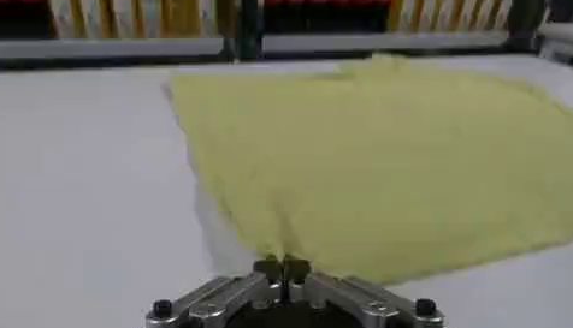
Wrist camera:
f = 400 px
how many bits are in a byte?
eight bits
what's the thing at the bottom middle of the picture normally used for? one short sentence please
it's a gripper, used for grabbing and holding objects.
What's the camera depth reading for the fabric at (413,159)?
39.4cm.
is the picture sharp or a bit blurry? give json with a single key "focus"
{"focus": "a bit blurry"}
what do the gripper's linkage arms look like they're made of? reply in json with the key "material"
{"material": "metal"}
